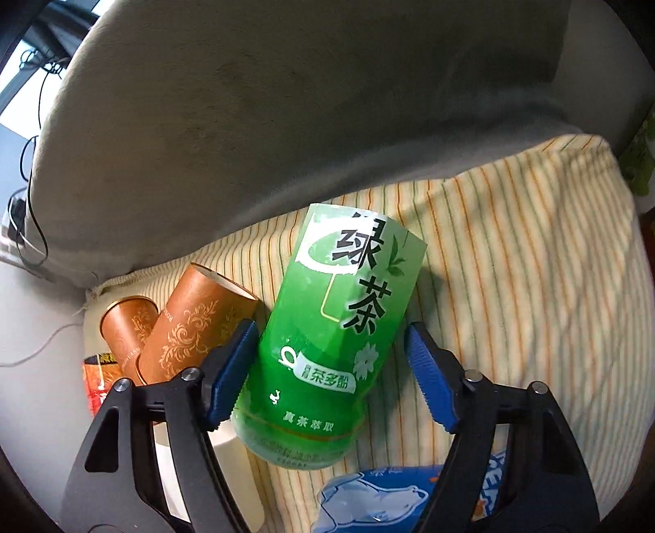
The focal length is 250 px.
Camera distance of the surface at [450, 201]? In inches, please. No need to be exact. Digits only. 5
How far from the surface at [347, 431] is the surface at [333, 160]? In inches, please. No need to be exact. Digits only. 6
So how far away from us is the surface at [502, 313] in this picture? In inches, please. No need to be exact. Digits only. 4
